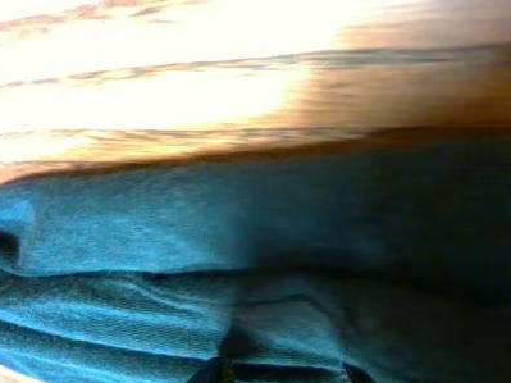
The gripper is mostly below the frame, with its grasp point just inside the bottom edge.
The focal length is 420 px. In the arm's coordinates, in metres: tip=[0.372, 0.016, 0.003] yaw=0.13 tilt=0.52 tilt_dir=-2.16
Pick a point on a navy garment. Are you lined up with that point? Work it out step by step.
Navy garment: pixel (82, 276)
Going straight down, the gripper lands at: (293, 360)
Gap right in the image ≈ -0.061 m
Gap up in the image ≈ 0.003 m
Image right, in the arm's axes = (cos(yaw), sin(yaw)) = (cos(0.13), sin(0.13)) = (0.992, 0.130)
Image up, in the arm's axes = (-sin(yaw), cos(yaw)) = (-0.130, 0.992)
Move = gap right × image right + gap up × image up = -0.061 × (0.992, 0.130) + 0.003 × (-0.130, 0.992) = (-0.061, -0.005) m
New position = tip + move = (0.372, 0.016) + (-0.061, -0.005) = (0.311, 0.011) m
Distance to move = √((-0.061)² + (-0.005)²) = 0.061 m
Lined up (within 0.02 m)? 0.061 ≥ 0.02, so no
